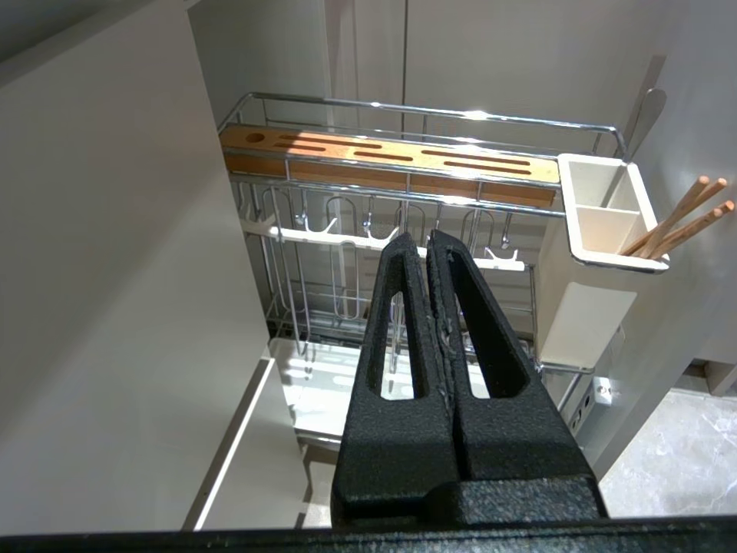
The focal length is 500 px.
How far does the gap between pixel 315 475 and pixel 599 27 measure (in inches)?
29.61

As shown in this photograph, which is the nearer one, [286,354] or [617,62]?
[617,62]

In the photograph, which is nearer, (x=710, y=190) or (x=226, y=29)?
(x=710, y=190)

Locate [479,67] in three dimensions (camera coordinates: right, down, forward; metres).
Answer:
(0.139, -0.261, 0.625)

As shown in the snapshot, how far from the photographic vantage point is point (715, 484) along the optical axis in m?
0.813

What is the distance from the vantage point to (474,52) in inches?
24.17

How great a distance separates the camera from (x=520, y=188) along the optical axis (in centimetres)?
49.3

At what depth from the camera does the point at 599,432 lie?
0.542 m

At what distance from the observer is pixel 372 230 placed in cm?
54.8

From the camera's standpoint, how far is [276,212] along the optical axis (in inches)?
21.26

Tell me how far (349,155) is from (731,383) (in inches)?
33.14

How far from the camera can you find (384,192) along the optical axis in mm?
526

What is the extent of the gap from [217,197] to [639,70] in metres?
0.509

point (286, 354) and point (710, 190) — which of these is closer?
point (710, 190)

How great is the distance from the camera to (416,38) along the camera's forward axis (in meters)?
0.619

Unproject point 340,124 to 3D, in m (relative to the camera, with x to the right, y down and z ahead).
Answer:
(-0.037, -0.195, 0.648)

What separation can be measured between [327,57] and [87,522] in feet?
1.703
